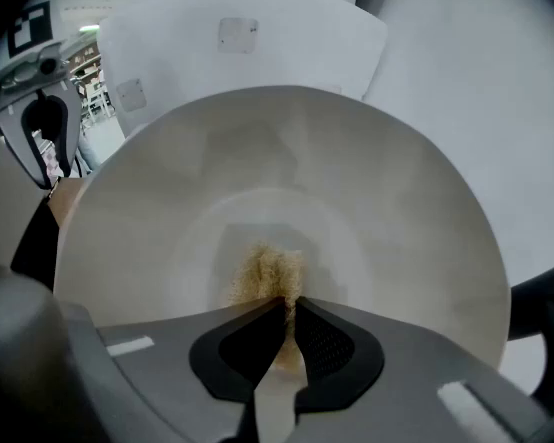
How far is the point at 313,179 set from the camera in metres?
0.152

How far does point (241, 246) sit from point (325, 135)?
135 mm

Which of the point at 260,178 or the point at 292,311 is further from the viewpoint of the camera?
the point at 260,178

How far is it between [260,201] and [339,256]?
97 mm

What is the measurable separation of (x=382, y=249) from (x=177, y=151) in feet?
0.720

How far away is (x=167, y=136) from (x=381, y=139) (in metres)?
0.198

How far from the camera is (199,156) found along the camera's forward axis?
0.492 feet

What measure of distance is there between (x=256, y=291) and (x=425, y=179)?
0.164 metres

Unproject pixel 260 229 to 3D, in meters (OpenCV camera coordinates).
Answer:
(-0.016, 0.008, 0.147)

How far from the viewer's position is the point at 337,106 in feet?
0.357

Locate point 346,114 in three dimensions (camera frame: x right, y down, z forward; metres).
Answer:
(0.059, -0.095, 0.109)

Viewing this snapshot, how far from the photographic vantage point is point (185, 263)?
0.446 ft

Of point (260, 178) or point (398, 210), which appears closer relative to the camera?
point (398, 210)

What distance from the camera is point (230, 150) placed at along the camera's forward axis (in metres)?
0.155

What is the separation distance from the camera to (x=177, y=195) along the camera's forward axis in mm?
155

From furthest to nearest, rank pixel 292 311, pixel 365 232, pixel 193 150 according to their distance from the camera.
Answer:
pixel 193 150
pixel 365 232
pixel 292 311

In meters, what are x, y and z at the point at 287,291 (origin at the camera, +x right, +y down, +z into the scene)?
(0.007, 0.054, 0.110)

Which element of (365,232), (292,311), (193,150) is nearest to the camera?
(292,311)

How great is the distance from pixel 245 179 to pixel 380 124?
0.465ft

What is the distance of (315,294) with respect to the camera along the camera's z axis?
11.3 centimetres

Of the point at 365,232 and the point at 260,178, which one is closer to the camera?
the point at 365,232

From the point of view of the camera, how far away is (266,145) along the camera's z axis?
15.6 cm

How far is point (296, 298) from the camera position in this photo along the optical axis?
105 millimetres
